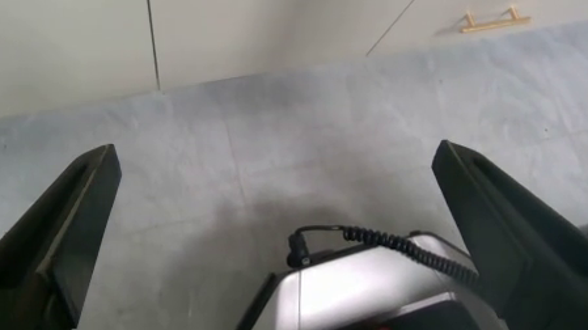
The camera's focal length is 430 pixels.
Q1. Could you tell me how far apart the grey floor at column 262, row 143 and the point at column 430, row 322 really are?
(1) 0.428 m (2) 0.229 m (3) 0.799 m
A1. 1

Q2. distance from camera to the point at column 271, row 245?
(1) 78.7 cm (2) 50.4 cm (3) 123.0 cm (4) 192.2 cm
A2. 1

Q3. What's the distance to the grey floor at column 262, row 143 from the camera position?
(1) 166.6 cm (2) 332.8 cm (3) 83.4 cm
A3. 3

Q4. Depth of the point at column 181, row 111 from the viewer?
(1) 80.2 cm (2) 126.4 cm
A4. 1

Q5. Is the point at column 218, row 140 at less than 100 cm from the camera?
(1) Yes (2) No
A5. 1

